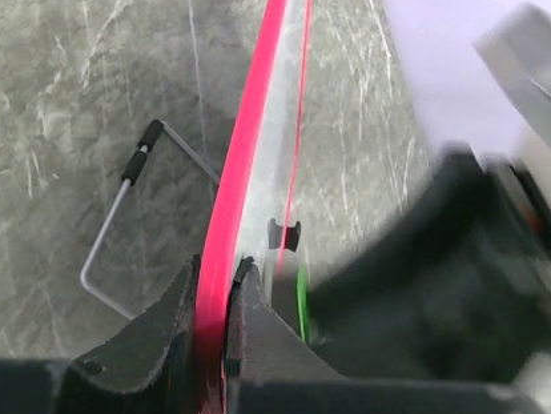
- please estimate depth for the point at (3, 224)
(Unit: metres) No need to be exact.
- Approximately 0.29 m
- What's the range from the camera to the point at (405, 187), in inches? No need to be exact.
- Approximately 29 in
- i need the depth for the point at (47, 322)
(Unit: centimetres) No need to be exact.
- Approximately 31 cm
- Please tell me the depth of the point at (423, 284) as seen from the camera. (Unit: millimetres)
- Approximately 215 mm
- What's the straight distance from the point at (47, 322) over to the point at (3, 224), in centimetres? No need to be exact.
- Approximately 7 cm
